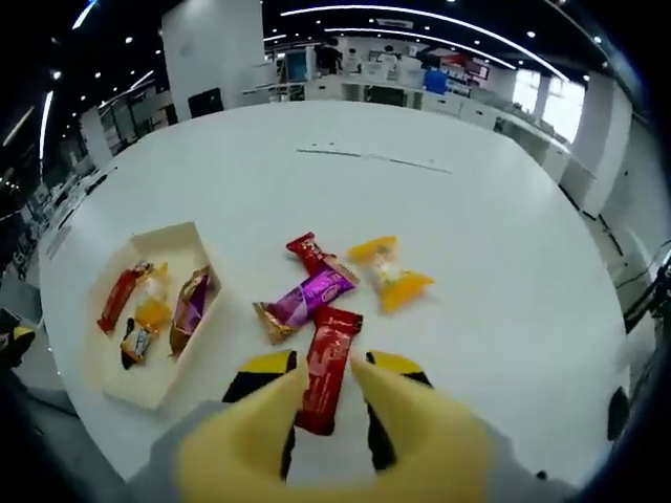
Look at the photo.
If I'm looking through this camera, how far away is point (293,250)? Tell me briefly.
Close to 20.6 centimetres.
For this image, is the camera closer to point (314,132) or not, when compared with point (444,174)? (yes/no)
No
So which is further, point (230,91) or point (444,336)? Tell me briefly.
Probably point (230,91).
Is distance camera to point (485,384) smaller than 8 centimetres? (yes/no)
No
Point (470,393) is how far from the camera? Tell me briefly.
Depth: 11.9 centimetres.
How far off is point (444,336) from point (293,250)? Answer in a sentence.
My estimate is 15.6 centimetres.
